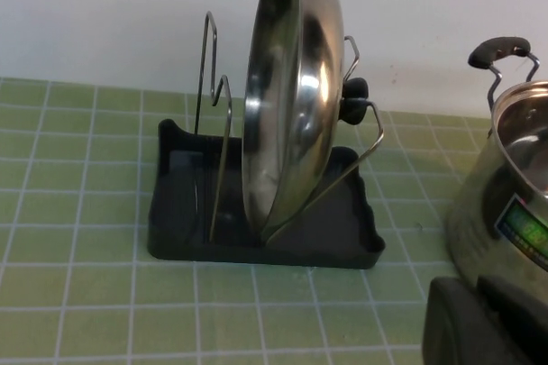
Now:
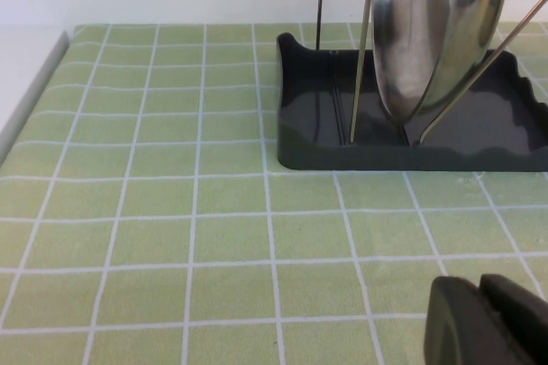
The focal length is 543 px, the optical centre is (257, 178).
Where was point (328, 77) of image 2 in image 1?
[204, 158]
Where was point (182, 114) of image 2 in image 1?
[64, 193]
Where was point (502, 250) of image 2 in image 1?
[315, 345]
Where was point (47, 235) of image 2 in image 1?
out of view
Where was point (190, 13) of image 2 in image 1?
[82, 75]
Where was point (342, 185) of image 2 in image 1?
[199, 277]
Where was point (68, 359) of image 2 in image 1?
out of view
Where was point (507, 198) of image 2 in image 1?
[329, 295]
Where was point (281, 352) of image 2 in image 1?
out of view
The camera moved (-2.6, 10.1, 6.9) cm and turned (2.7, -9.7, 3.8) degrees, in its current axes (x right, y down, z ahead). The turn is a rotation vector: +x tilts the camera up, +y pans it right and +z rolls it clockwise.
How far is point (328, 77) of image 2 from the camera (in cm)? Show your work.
Same point in image 1: (204, 158)
Lens distortion: small
Without the rotation = (204, 158) rotated by (-2.7, 9.7, -3.8) degrees = (296, 184)
Parallax in y = 184 - 77 = 107 px
Pixels from centre = 184 - 178 = 6 px
Depth = (focal length * move down - pixels from centre * move ahead) / parallax = (543 * 10.1 - 6 * 6.9) / 107 = (5484.3 - 41.4) / 107 = 5442.9 / 107 = 50.9 cm
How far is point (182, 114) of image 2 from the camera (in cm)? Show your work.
Same point in image 1: (64, 193)
Lens distortion: small
Without the rotation = (64, 193) rotated by (-2.7, 9.7, -3.8) degrees = (164, 227)
Parallax in y = 227 - 114 = 113 px
Pixels from centre = 227 - 178 = 49 px
Depth = (focal length * move down - pixels from centre * move ahead) / parallax = (543 * 10.1 - 49 * 6.9) / 113 = (5484.3 - 338.1) / 113 = 5146.2 / 113 = 45.5 cm
